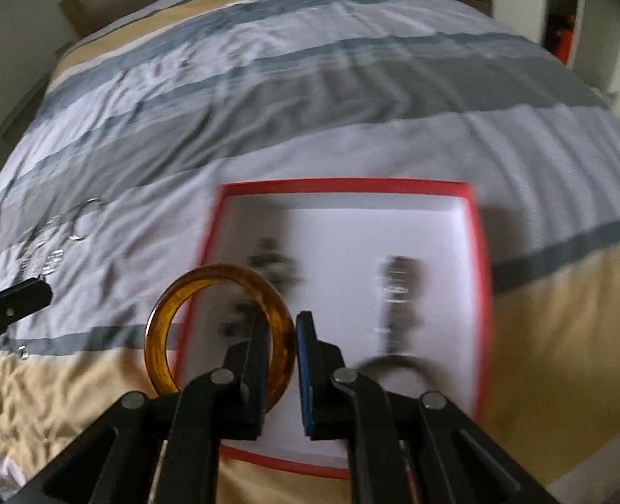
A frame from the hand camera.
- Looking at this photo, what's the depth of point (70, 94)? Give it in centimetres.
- approx. 69.2 centimetres
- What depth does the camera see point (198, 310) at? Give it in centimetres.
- approx. 20.9 centimetres
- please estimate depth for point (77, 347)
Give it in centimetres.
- approx. 22.2 centimetres
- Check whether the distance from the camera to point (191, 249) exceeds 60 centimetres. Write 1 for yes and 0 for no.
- 0
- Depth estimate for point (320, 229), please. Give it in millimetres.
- approx. 246 millimetres
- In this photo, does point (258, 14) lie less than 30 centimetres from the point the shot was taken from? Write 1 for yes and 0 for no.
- 0
